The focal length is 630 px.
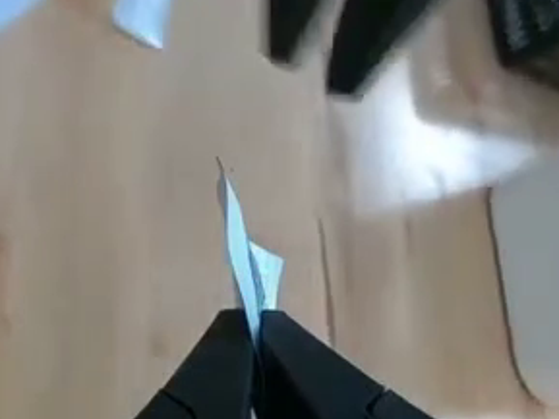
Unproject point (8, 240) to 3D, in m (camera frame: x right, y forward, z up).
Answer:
(-0.087, 0.193, -0.010)

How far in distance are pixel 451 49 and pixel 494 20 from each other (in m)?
0.053

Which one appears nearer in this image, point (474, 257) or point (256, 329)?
point (256, 329)

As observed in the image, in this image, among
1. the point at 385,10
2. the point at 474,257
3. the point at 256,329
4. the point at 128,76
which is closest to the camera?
the point at 256,329

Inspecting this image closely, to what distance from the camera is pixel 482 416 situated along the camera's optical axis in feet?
0.987

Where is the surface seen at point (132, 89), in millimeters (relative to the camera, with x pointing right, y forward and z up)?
(-57, 240, 46)

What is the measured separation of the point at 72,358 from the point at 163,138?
92 mm

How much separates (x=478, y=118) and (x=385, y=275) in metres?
0.134

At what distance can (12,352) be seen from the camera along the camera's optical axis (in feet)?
0.602

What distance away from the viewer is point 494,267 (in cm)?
34.1

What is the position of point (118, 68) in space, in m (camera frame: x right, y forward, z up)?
(-0.062, 0.240, 0.054)

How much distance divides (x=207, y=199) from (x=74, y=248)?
59 millimetres

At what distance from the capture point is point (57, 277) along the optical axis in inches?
7.86

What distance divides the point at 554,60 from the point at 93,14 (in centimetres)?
28.0

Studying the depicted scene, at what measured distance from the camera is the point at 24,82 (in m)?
0.214

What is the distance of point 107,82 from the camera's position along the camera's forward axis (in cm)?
23.5

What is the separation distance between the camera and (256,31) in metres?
0.291

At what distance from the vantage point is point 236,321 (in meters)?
0.100

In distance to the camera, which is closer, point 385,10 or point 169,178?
point 385,10

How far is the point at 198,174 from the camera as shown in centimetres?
24.7

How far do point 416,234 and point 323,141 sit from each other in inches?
2.57

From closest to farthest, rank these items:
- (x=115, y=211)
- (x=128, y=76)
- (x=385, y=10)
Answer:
(x=385, y=10)
(x=115, y=211)
(x=128, y=76)

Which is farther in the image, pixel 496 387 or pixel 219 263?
pixel 496 387
